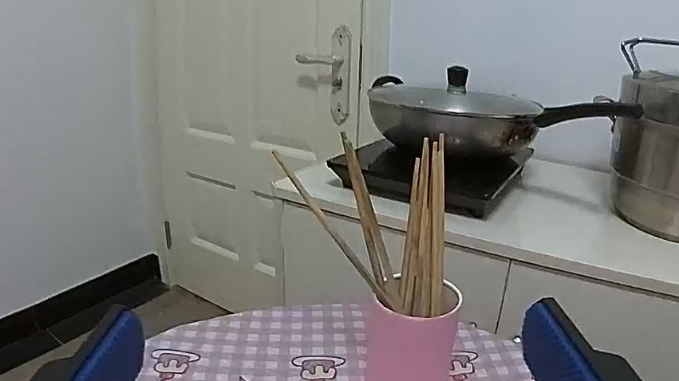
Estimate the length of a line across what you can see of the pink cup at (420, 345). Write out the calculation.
True size ~ 7.6 cm
Opposite edges: (366, 345), (453, 346)
Apparent size = sqrt((453 - 366)**2 + (346 - 345)**2) = 87 px
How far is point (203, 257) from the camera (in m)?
1.757
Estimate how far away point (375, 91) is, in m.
0.884
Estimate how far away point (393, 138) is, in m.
0.832
